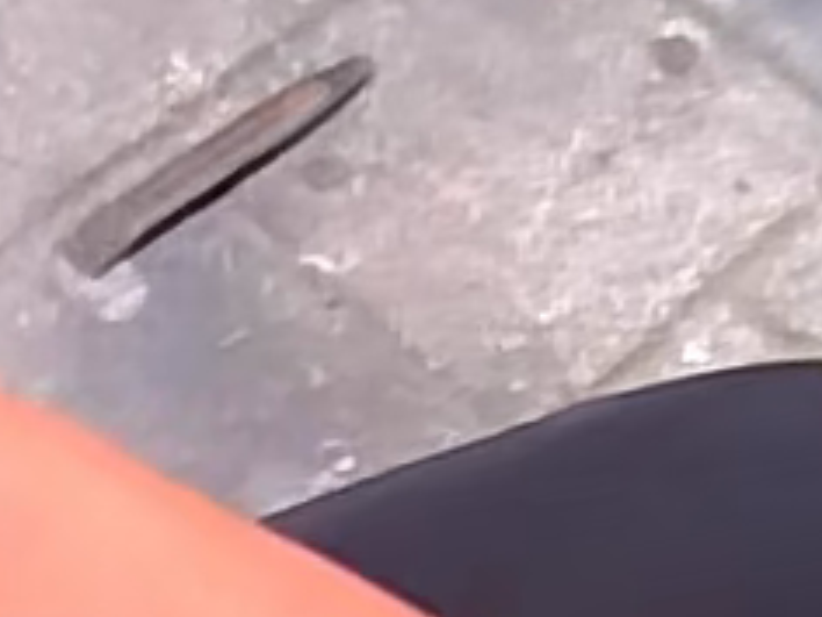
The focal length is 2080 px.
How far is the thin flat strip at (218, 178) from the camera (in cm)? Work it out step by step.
Edge pixels: (69, 267), (371, 61)
True size ≈ 17.3 cm
Apparent size = √((371 - 69)² + (267 - 61)²) = 366 px
Depth = focal length · true size / apparent size = 2080 · 17.3 / 366 = 98.3 cm
